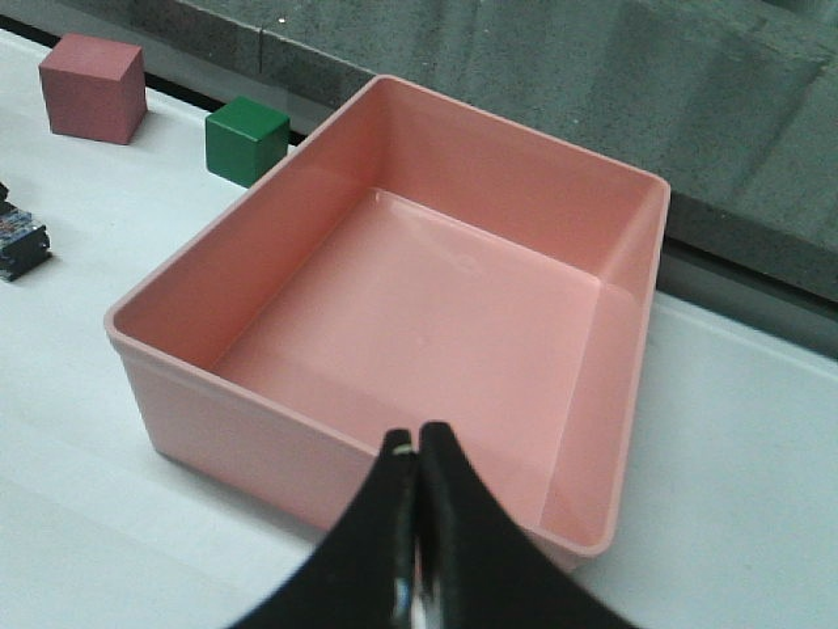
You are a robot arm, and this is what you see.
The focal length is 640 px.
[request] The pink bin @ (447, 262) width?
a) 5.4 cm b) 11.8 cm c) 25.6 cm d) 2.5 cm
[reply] c
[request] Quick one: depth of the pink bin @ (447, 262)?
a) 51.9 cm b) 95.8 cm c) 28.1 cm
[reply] a
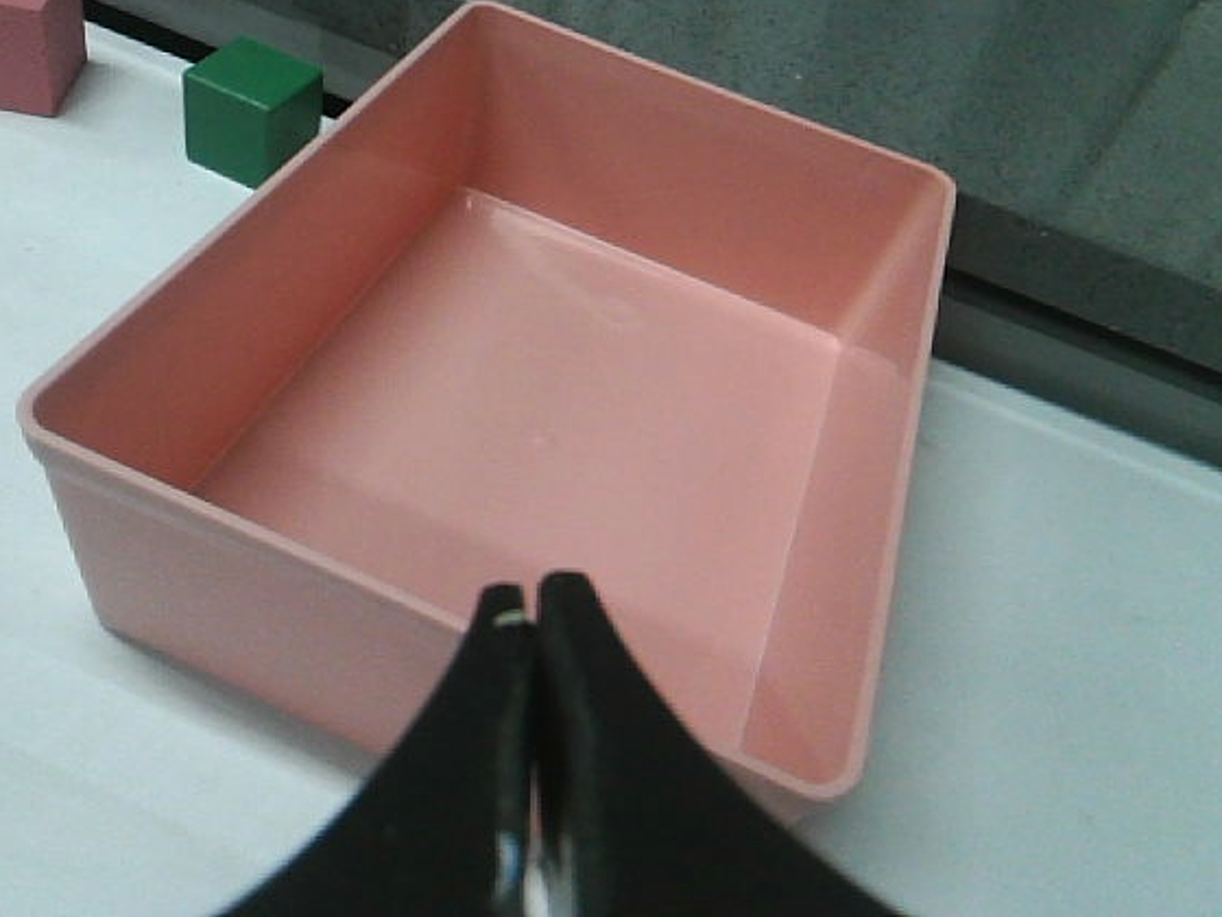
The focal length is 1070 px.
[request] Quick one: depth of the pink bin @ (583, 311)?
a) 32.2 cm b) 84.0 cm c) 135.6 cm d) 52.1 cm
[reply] d
